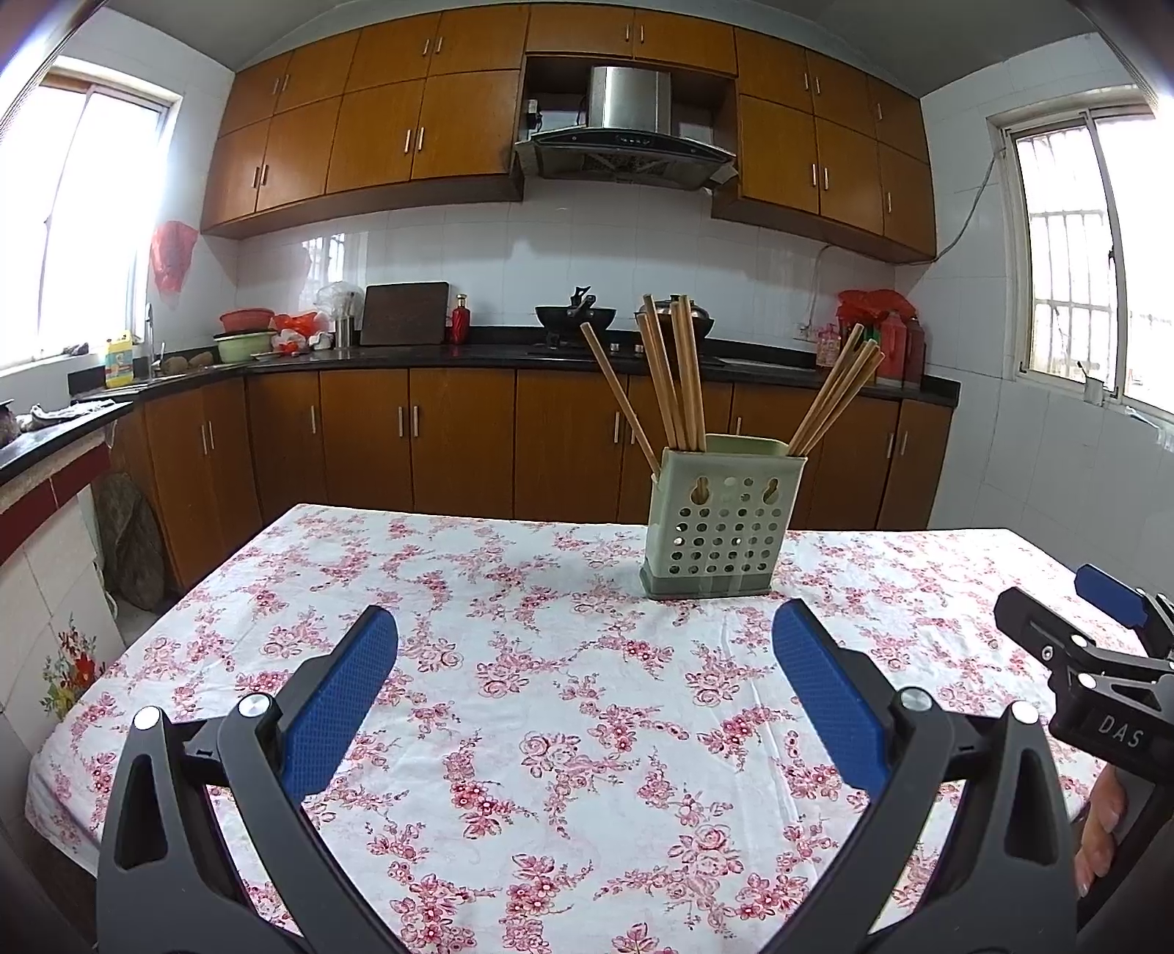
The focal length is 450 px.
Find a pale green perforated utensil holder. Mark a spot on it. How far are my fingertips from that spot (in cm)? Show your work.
Where the fingertips would meet: at (584, 594), depth ≈ 13.1 cm
Pale green perforated utensil holder: at (719, 514), depth ≈ 38.1 cm
Ahead = object depth - fingertip depth = 38.1 - 13.1 = 25.0 cm
Right of the fingertips ≈ 11.6 cm
Down from the fingertips ≈ -0.2 cm
Distance = sqrt(ahead^2 + right^2 + down^2) = sqrt(25.0^2 + 11.6^2 + (-0.2)^2) = 27.6 cm
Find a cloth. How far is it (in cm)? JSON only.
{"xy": [577, 763], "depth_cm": 22.6}
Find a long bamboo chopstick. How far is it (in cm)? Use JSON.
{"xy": [845, 359], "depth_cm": 32.6}
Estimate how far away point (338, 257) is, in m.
1.818
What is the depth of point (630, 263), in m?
1.899
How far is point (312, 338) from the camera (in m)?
1.817
